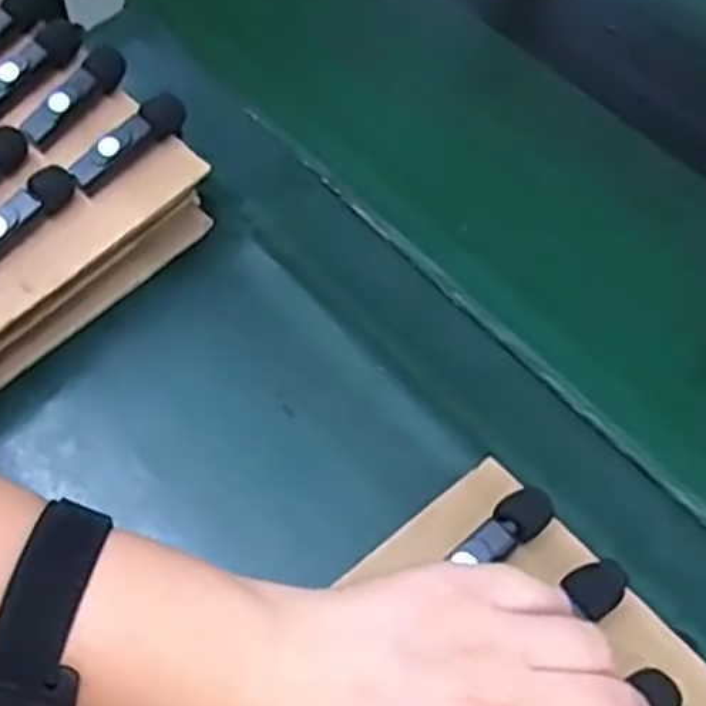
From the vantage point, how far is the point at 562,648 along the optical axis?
0.931ft

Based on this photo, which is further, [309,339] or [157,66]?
[157,66]

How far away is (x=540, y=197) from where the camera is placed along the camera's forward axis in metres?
0.582

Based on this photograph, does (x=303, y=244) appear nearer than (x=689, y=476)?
No

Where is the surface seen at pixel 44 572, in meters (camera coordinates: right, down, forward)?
(-0.092, 0.066, 0.262)

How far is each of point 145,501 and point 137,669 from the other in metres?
0.153

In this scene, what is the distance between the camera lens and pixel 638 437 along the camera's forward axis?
43.4 centimetres

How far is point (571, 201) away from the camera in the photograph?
584mm

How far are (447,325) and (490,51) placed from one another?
0.245 meters

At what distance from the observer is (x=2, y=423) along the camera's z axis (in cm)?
42.9

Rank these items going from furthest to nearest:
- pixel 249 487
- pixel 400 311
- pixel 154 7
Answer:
pixel 154 7 > pixel 400 311 > pixel 249 487

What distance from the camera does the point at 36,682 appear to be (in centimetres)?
25.5

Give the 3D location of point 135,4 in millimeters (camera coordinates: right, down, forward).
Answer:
(-128, -203, 541)

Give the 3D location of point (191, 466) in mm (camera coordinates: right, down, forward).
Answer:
(-75, 53, 417)

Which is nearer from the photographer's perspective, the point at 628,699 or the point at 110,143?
the point at 628,699

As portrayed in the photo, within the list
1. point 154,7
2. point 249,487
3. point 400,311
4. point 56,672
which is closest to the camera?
point 56,672

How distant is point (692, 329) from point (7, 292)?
0.338 metres

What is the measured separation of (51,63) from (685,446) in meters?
0.359

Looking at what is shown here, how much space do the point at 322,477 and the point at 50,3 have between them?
0.980ft

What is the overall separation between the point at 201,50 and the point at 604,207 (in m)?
0.265

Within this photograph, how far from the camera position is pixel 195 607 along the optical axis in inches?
10.66

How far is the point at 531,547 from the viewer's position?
0.364 m

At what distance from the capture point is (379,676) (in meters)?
0.266
